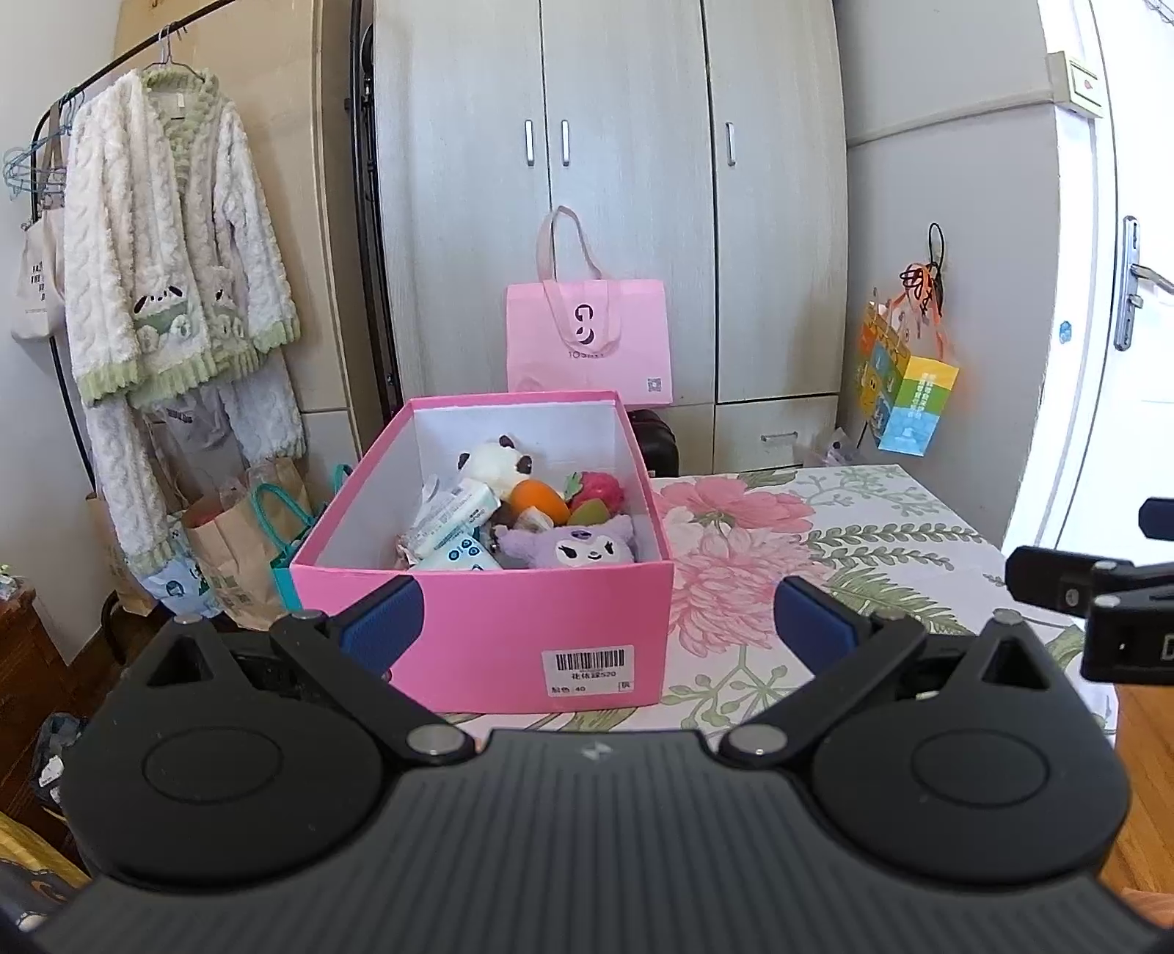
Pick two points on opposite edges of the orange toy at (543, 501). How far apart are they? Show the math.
Actual size ≈ 4.8 cm
Edges: (512, 491), (568, 510)
Size in pixels = √((568 - 512)² + (510 - 491)²) = 59 px
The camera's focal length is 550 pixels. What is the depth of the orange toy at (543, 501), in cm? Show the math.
Distance from the camera = focal length · actual size / size in pixels = 550 · 4.8 / 59 = 44.7 cm
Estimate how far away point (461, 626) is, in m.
0.267
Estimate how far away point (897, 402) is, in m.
0.846
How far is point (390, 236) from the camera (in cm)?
100.2
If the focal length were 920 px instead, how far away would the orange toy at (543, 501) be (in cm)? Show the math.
Distance from the camera = focal length · actual size / size in pixels = 920 · 4.8 / 59 = 74.8 cm
